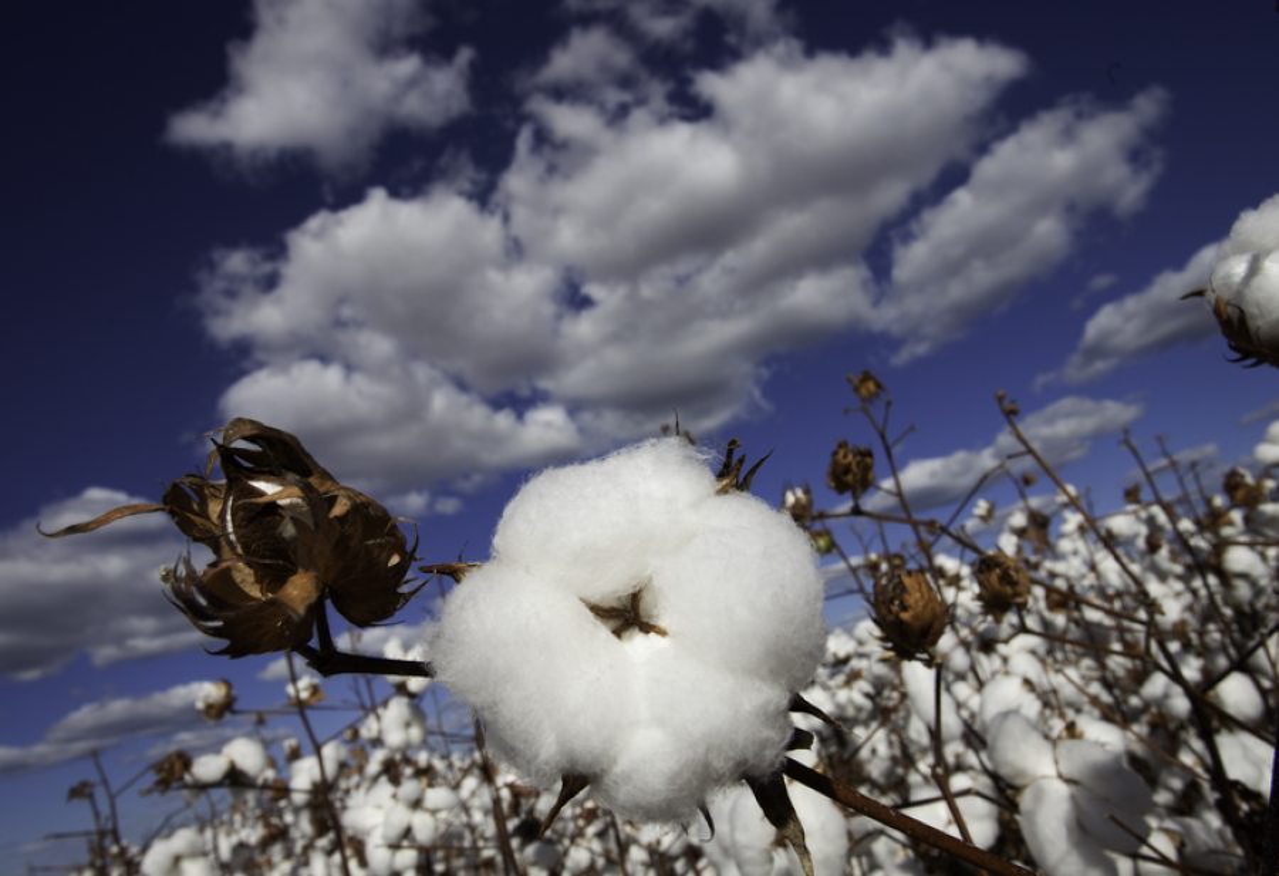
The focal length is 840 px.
- depth to the dried plant debris at column 277, row 543 (mm): 199
- the seed pod at column 908, row 615 breadth (mm): 35
- the dried plant debris at column 277, row 543 size along longest axis (mm): 86
- straight-line distance the dried plant debris at column 277, row 543 to the seed pod at column 908, row 615 (mm): 219
- camera-to-seed pod at column 908, row 615 distance (mm): 308
